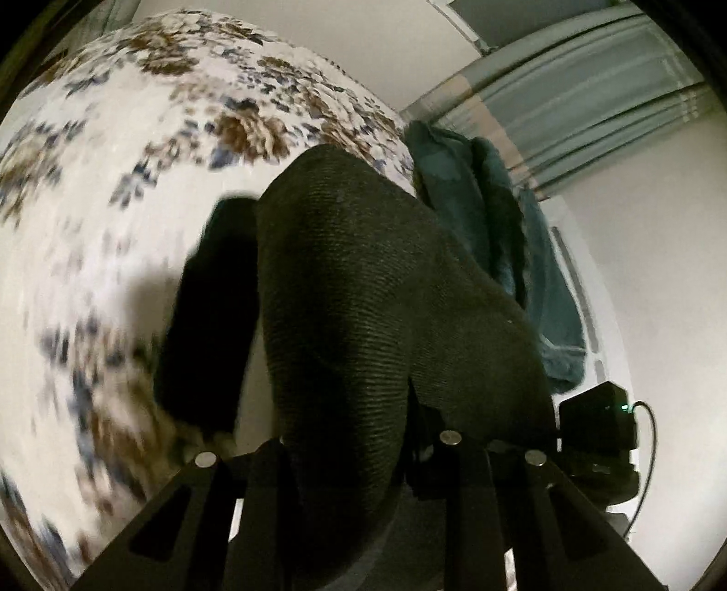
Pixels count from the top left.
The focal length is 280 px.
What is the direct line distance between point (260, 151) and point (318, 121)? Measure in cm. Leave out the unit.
21.2

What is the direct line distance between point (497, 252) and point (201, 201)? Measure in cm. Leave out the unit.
52.9

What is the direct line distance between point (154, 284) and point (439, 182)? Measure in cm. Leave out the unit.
65.9

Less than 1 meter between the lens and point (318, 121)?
yes

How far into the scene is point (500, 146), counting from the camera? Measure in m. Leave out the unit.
1.117

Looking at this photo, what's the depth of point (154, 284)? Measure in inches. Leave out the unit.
9.7

